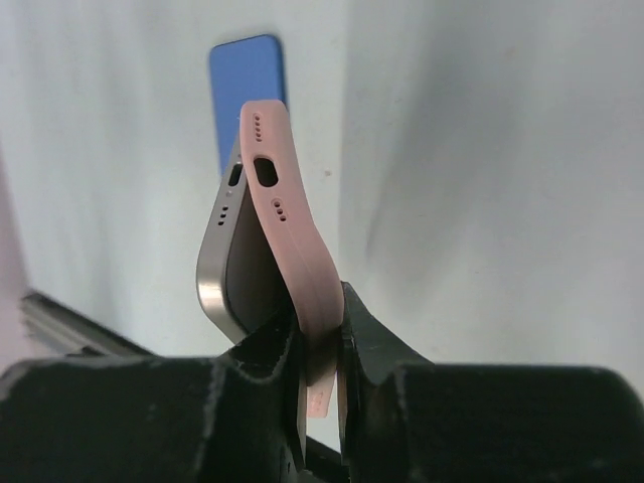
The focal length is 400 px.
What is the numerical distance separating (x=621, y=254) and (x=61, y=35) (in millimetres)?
538

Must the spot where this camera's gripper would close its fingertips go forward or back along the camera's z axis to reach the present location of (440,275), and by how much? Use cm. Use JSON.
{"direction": "forward", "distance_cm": 11.1}

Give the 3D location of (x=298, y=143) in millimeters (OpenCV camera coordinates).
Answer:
(-21, -75, 292)

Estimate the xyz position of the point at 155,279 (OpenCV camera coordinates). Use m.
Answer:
(-0.193, 0.039, 0.442)

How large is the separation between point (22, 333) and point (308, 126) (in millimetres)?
714

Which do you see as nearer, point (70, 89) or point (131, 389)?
point (131, 389)

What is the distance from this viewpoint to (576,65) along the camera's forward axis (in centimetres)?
19.3

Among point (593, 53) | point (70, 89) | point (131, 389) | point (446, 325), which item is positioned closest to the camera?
point (131, 389)

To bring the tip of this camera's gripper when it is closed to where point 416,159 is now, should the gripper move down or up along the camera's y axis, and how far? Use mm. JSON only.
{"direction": "up", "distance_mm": 70}

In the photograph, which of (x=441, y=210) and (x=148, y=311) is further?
(x=148, y=311)

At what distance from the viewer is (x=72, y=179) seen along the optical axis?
0.484 meters

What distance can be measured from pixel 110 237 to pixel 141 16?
251mm

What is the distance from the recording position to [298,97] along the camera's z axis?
282mm

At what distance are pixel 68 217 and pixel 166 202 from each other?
0.217 m

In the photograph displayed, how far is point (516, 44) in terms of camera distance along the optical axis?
0.204 m

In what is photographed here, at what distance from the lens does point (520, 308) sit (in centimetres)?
23.4

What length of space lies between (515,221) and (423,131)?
0.077 metres

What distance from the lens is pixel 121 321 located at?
1.690 ft

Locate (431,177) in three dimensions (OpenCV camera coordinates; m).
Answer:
(0.065, -0.042, 0.246)

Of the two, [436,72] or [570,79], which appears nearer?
[570,79]

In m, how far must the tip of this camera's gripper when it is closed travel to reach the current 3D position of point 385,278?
0.139

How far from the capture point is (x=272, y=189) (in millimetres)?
109

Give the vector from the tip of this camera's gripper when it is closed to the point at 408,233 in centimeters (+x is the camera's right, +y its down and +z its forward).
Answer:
(5.6, -2.4, 11.5)

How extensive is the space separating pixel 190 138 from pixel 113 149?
128 millimetres

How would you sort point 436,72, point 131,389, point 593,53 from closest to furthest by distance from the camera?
point 131,389 < point 593,53 < point 436,72

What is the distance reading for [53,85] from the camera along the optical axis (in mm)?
451

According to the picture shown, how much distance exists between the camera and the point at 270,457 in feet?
0.217
